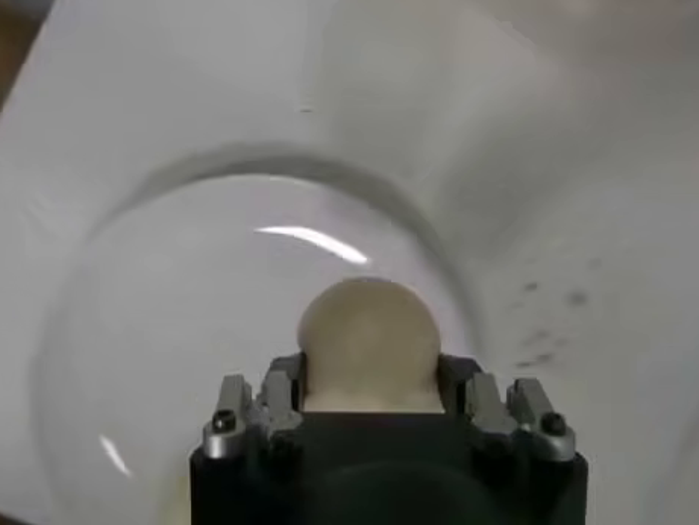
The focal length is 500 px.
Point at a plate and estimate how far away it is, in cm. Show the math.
Position in the image: (146, 331)
Endpoints: (40, 423), (401, 227)
Size in the image = √((401 - 40)² + (423 - 227)²) = 411 px
Actual size ≈ 31.1 cm
Distance = focal length · actual size / size in the image = 500 · 31.1 / 411 = 37.8 cm
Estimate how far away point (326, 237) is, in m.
0.381
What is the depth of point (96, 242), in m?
0.360
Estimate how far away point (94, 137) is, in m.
0.358
